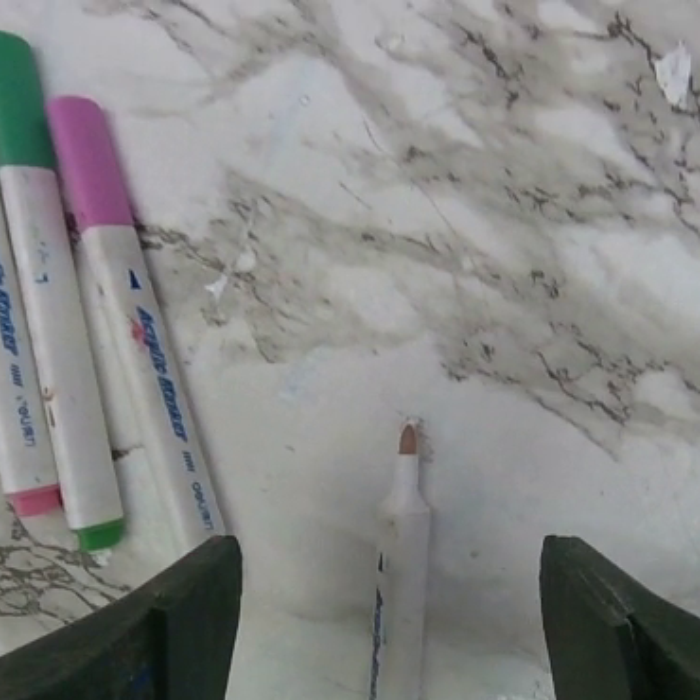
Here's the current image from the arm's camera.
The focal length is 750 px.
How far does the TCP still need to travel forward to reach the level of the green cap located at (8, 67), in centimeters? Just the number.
9.8
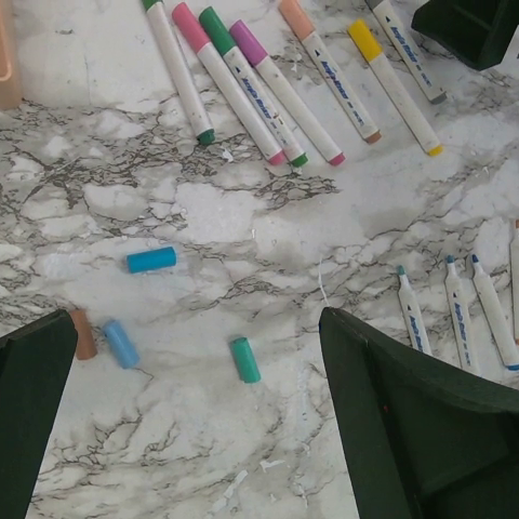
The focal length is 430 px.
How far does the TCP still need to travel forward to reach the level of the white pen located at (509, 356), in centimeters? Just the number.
9.0
